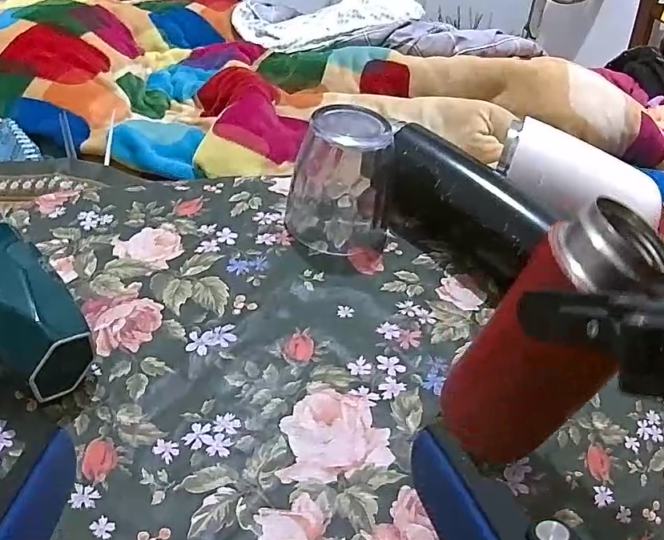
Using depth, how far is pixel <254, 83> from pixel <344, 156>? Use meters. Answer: 0.429 m.
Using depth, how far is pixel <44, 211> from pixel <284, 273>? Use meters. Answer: 0.204 m.
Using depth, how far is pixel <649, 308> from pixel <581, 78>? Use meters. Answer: 0.747 m.
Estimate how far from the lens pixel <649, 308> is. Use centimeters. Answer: 11.9 cm.
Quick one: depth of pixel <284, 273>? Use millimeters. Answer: 319 mm.
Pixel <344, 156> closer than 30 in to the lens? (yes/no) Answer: Yes.
